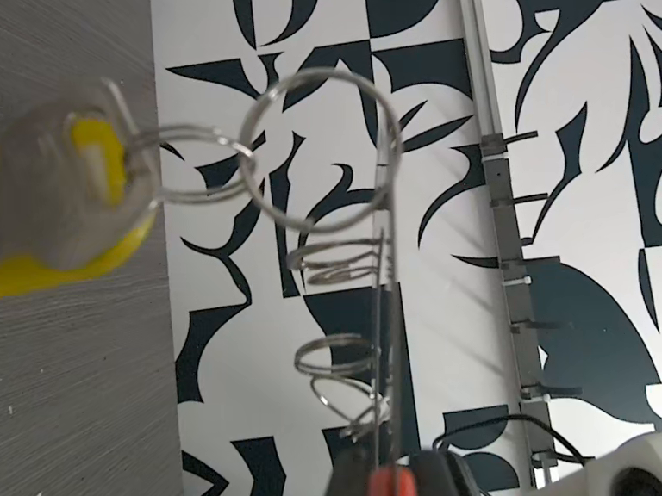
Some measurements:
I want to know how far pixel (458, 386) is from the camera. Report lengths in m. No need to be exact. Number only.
0.79
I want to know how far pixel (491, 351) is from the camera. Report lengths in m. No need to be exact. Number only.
0.78
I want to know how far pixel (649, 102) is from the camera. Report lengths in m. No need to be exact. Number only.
0.75
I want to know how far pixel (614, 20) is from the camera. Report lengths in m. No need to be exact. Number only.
0.76
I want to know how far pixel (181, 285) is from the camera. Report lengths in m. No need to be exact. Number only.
0.85
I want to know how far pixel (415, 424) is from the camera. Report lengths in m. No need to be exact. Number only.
0.80
